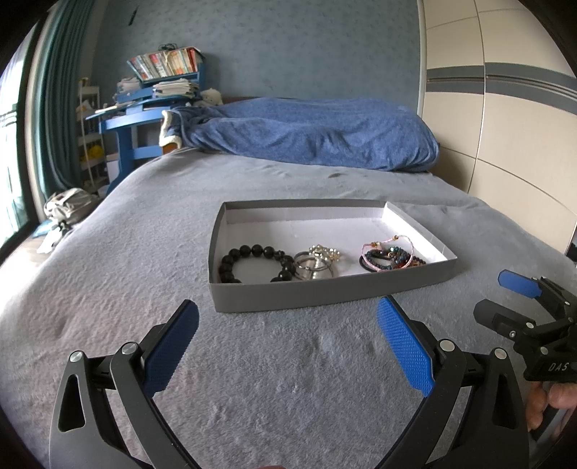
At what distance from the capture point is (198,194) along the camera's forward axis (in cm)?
46.2

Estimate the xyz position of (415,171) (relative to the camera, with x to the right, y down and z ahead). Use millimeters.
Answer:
(637, -335, 951)

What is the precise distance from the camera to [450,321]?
0.585 feet

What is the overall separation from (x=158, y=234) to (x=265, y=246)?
16.9 cm

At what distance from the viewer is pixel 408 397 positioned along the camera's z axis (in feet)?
0.378

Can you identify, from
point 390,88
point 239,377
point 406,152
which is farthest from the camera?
point 390,88

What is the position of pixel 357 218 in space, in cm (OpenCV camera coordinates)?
(12.3, -3.5, 38.1)

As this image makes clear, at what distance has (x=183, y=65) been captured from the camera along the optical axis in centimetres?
112.0

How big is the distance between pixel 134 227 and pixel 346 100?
1320 millimetres

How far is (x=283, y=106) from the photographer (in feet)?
3.518

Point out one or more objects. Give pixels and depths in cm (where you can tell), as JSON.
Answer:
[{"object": "rumpled blue blanket", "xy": [317, 137], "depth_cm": 93.6}, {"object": "black bead bracelet", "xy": [252, 262]}, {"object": "beige wardrobe", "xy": [505, 126]}, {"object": "shallow grey cardboard tray", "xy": [317, 294], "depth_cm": 19.3}]

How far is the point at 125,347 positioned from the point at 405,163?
3.611ft

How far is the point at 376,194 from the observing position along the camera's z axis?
0.551 m

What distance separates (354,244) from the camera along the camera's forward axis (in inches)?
12.14

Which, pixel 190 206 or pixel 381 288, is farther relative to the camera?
pixel 190 206

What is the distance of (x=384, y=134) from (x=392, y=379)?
3.495 ft

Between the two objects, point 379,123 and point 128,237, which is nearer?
point 128,237

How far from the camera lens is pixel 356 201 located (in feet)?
1.209
